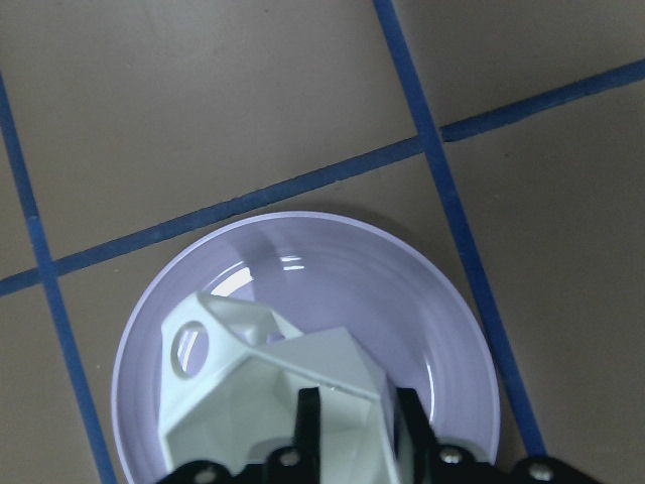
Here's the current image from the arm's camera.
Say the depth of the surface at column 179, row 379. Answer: 6.9 inches
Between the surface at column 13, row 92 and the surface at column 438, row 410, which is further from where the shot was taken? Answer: the surface at column 13, row 92
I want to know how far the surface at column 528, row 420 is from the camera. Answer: 9.8 inches
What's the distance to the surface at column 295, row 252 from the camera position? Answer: 10.2 inches
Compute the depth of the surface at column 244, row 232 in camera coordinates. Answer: 10.0 inches
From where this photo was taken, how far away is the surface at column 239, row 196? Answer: 10.6 inches
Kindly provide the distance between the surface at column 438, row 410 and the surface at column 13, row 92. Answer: 12.4 inches
